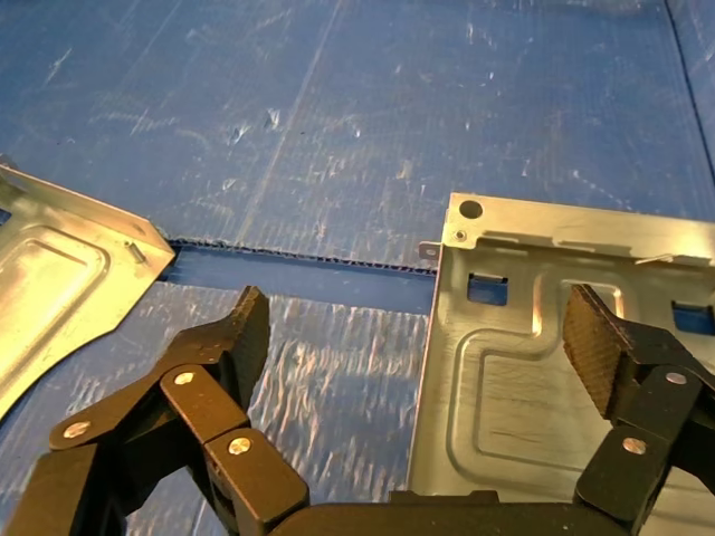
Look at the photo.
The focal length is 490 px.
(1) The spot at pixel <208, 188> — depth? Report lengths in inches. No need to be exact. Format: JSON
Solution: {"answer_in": 10}
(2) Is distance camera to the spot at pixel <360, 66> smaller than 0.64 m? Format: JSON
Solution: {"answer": true}
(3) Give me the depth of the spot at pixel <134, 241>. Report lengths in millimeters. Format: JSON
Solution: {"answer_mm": 229}
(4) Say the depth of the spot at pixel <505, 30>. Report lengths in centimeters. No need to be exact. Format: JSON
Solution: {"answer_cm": 32}
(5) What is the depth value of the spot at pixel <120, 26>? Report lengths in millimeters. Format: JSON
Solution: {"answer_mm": 348}
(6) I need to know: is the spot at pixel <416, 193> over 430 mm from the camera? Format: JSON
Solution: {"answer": false}
